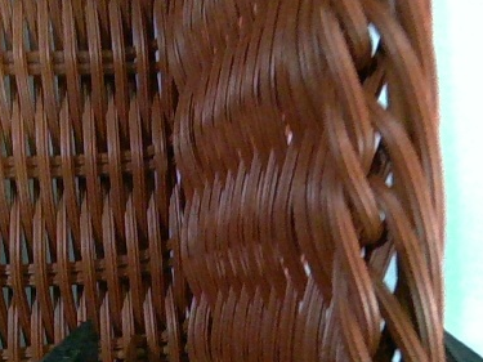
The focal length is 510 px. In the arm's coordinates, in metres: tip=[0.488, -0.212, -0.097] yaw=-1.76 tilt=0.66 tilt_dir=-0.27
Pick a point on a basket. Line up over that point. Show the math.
Basket: at (147, 123)
Where the gripper would land: (260, 340)
Error right in the picture ≈ -0.026 m
Error up in the picture ≈ 0.052 m
Picture right, in the arm's axes = (cos(yaw), sin(yaw)) = (cos(-1.76), sin(-1.76)) = (-0.188, -0.982)
Picture up, in the arm's axes = (-sin(yaw), cos(yaw)) = (0.982, -0.188)
Move = error right * picture right + error up * picture up = -0.026 * (-0.188, -0.982) + 0.052 * (0.982, -0.188) = (0.056, 0.016) m
New position = tip + move = (0.488, -0.212) + (0.056, 0.016) = (0.544, -0.196) m
Length of the move = sqrt(0.056^2 + 0.016^2) = 0.058 m
Lined up to begin with (within 0.02 m)? 0.058 >= 0.02, so no
